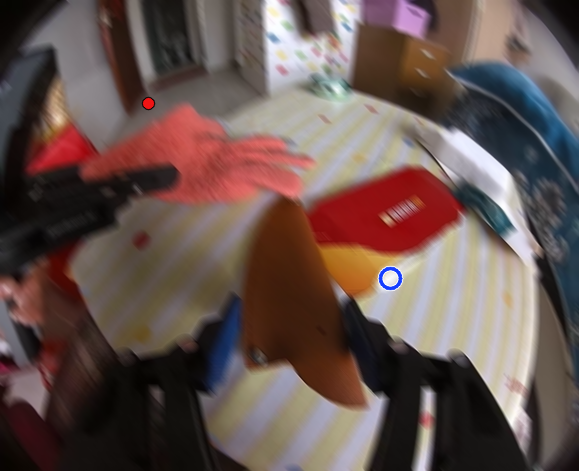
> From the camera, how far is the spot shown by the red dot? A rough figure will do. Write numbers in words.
one hundred fifty-one centimetres
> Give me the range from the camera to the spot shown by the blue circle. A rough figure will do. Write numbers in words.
thirteen centimetres
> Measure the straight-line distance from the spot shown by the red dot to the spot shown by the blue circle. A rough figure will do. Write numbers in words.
two hundred forty-five centimetres
